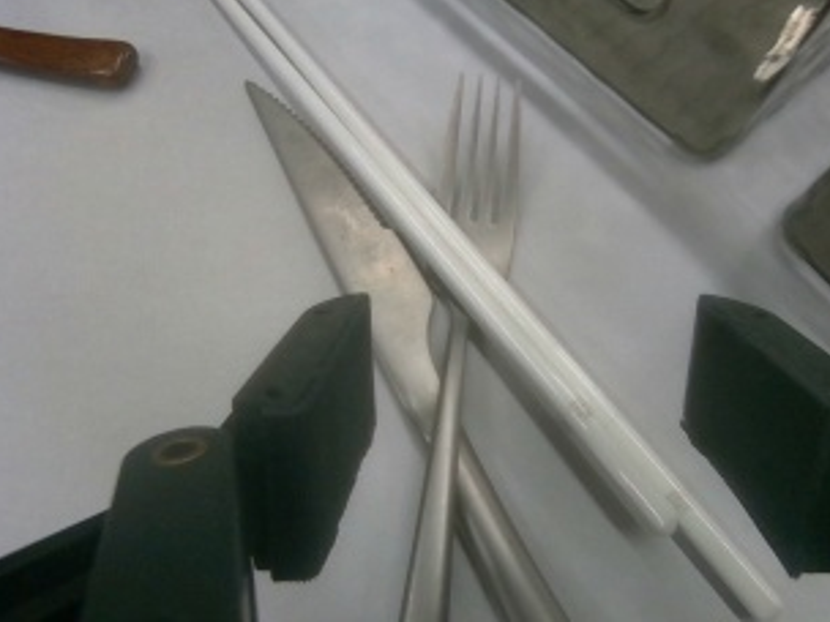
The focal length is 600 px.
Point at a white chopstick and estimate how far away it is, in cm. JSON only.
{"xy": [648, 489], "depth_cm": 13.7}
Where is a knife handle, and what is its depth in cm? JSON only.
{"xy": [94, 61], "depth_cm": 17.9}
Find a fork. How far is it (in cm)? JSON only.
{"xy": [479, 181], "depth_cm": 17.7}
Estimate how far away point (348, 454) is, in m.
0.082
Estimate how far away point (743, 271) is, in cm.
17.0
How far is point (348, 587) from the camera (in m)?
0.137
